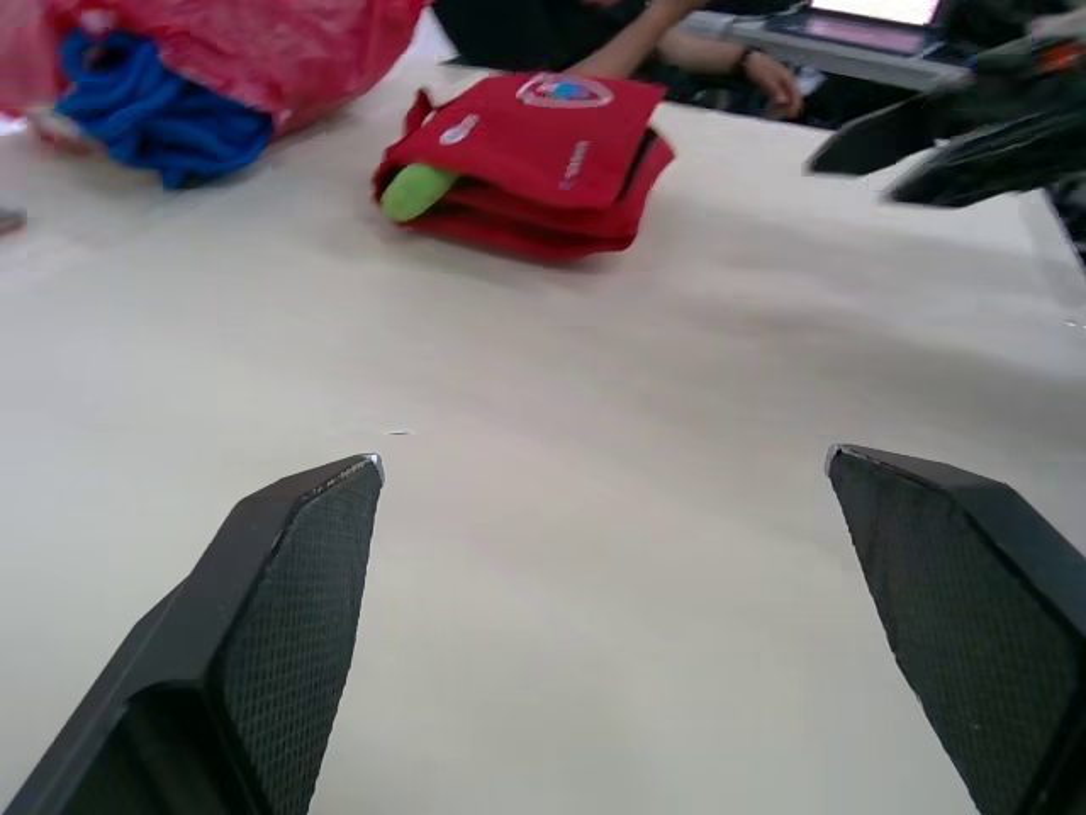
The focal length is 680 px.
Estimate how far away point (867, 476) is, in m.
0.093
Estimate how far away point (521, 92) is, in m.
0.429
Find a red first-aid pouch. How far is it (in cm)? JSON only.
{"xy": [555, 153], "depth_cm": 39.1}
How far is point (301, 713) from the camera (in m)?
0.070
